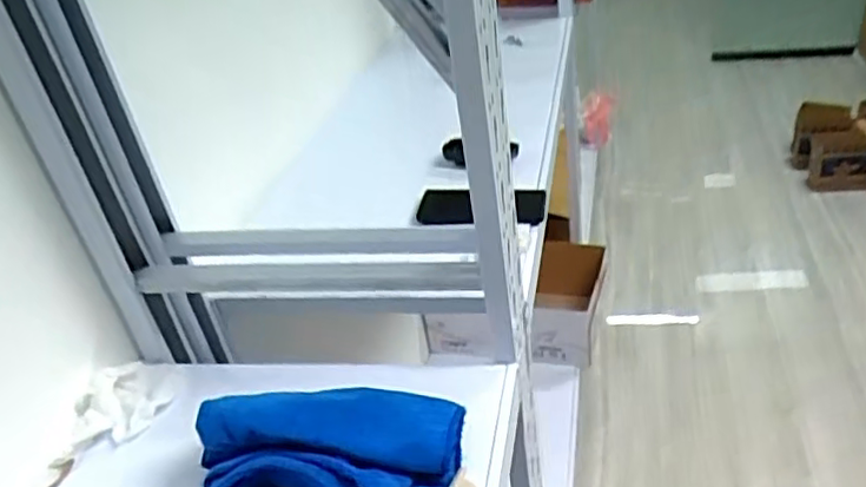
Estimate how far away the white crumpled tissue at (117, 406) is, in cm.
69.3
